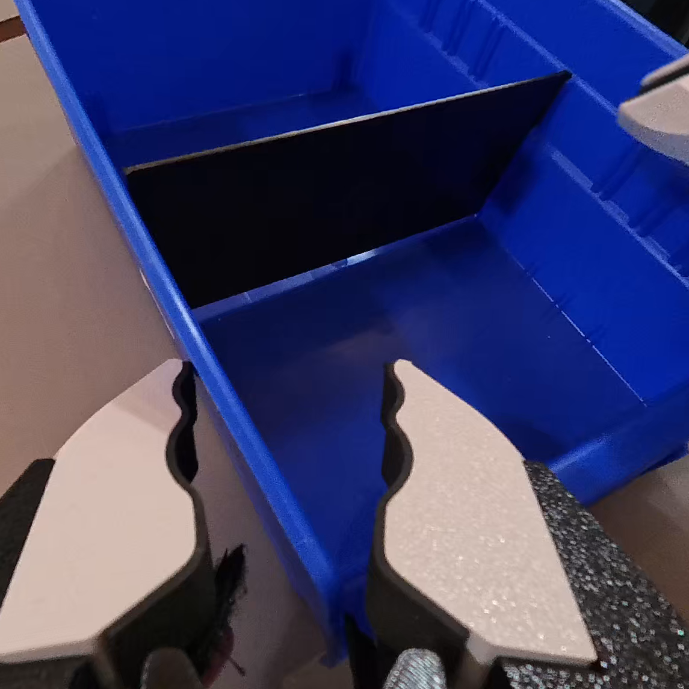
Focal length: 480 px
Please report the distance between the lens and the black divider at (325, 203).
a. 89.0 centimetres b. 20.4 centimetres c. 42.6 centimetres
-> b. 20.4 centimetres
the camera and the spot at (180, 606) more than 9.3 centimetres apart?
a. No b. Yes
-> a. No
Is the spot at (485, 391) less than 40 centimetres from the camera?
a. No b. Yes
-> b. Yes
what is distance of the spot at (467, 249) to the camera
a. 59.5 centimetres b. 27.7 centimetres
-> b. 27.7 centimetres
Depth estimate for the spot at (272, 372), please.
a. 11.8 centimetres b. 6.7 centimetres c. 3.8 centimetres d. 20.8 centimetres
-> d. 20.8 centimetres
